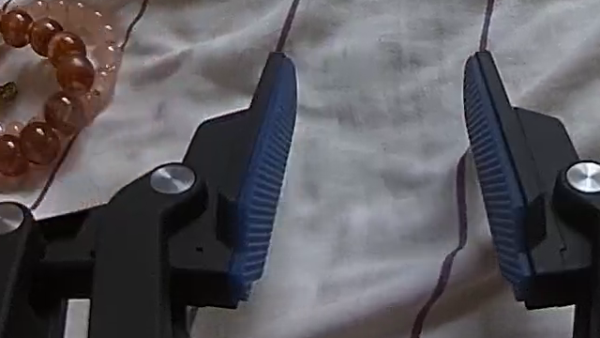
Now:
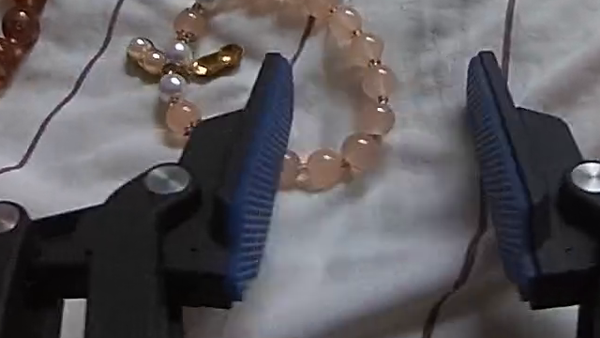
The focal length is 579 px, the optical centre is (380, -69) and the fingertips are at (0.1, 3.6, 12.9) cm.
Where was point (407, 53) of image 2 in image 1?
[387, 82]
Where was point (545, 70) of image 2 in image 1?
[519, 91]
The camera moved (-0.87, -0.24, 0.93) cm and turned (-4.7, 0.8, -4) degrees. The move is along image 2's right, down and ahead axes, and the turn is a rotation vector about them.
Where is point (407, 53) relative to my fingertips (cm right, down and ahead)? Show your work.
In image 1: (387, 82)
Lens distortion: small
Corrected for the turn = (387, 82) rotated by (4.7, -0.8, 4) degrees = (370, 32)
Disparity in x = 370 − 407 = -37 px
Pixels from centre = 370 − 380 = -10 px
Depth = (focal length × move right − pixels from centre × move ahead) ÷ disparity = (579 × (-0.87) − (-10) × 0.93) ÷ (-37) = (-503.73 − (-9.3)) ÷ (-37) = -494.43 ÷ (-37) = 13.4 cm
Right of the camera = (x − centre x) × depth ÷ focal length = (407 − 380) × 13.4 ÷ 579 = 0.6 cm
Down from the camera = (y − centre y) × depth ÷ focal length = (53 − (-69)) × 13.4 ÷ 579 = 2.8 cm
From the fingertips = (right, down, depth) − fingertips = (0.6, 2.8, 13.4) − (0.1, 3.6, 12.9) = (0.5, -0.8, 0.5) cm
Would closing now pinch that exact spot? maybe
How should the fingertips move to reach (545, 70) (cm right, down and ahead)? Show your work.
In image 1: (519, 91)
Lens distortion: small
Corrected for the turn = (519, 91) rotated by (4.7, -0.8, 4) degrees = (498, 49)
Disparity in x = 498 − 545 = -47 px
Pixels from centre = 498 − 380 = 118 px
Depth = (focal length × move right − pixels from centre × move ahead) ÷ disparity = (579 × (-0.87) − 118 × 0.93) ÷ (-47) = (-503.73 − 109.74) ÷ (-47) = -613.47 ÷ (-47) = 13.1 cm
Right of the camera ≈ 3.9 cm
Down from the camera ≈ 3.3 cm
From the fingertips = (right, down, depth) − fingertips = (3.9, 3.3, 13.1) − (0.1, 3.6, 12.9) = (3.8, -0.3, 0.2) cm
Would closing now pinch that exact spot? maybe
